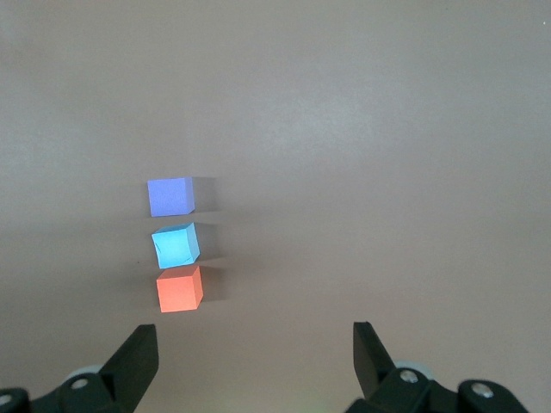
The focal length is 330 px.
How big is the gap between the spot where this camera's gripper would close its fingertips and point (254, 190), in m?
0.451

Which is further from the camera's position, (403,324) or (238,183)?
(403,324)

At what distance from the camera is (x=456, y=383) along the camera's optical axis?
26.44 inches

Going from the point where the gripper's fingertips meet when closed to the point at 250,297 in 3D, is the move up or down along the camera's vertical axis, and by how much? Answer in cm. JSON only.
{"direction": "down", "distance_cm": 11.1}

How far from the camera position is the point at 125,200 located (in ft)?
1.972

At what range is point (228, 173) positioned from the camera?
59.9 cm

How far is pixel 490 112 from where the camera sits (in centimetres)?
59.5

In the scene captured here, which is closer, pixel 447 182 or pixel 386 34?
pixel 386 34

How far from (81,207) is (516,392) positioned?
93.1cm

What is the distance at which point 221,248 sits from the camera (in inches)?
24.37

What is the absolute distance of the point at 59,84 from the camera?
569 mm

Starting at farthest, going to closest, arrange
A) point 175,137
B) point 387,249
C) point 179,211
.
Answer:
point 387,249 > point 175,137 > point 179,211

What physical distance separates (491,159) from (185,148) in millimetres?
557

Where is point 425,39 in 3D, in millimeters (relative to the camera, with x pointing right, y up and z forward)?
(257, 294, 574)

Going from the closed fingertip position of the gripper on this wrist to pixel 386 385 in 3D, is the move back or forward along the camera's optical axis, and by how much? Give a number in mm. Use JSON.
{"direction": "back", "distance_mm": 59}

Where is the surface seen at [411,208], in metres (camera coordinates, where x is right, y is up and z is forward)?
(0.249, -0.002, 0.617)

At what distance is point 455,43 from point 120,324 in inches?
31.44

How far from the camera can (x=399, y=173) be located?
0.607 meters

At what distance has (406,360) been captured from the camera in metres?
0.662

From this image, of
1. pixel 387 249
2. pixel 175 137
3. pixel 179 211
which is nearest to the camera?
pixel 179 211

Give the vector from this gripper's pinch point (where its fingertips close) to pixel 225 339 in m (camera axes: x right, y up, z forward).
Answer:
(-0.090, -0.196, 0.481)

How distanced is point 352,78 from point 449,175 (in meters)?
0.251

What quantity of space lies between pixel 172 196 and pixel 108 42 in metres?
0.287

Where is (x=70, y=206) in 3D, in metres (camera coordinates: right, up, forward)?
(-0.376, 0.003, 0.599)

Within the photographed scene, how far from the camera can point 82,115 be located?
0.577 meters

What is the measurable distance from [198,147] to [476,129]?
1.648 feet

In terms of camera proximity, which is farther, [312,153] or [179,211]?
[312,153]
